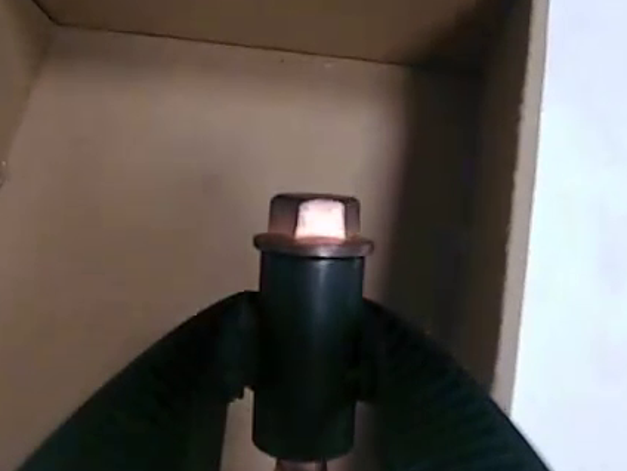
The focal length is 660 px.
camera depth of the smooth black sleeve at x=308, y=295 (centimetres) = 12.4
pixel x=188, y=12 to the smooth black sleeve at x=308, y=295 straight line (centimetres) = 11.3
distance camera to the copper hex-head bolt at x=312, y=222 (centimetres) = 12.6
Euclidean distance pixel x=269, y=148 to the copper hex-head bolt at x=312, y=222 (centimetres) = 8.1
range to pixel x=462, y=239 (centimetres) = 18.6
